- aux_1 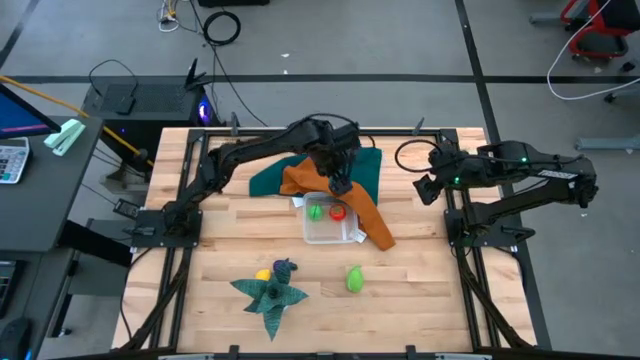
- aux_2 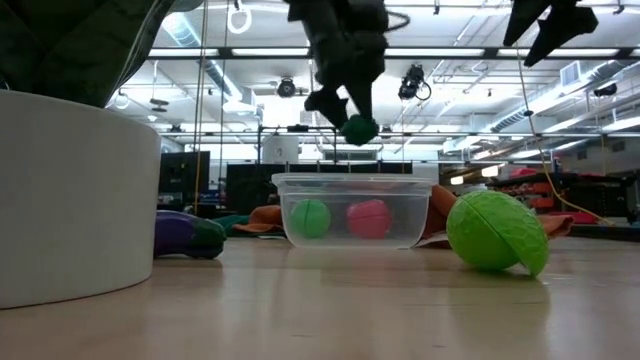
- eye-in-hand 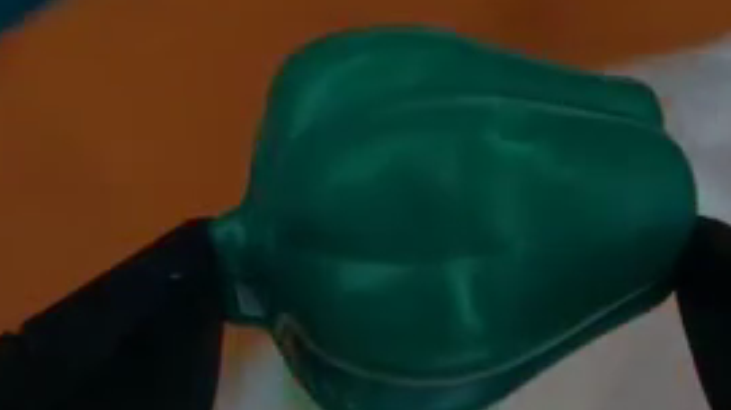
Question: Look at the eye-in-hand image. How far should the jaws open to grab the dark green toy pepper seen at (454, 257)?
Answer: 1.9 inches

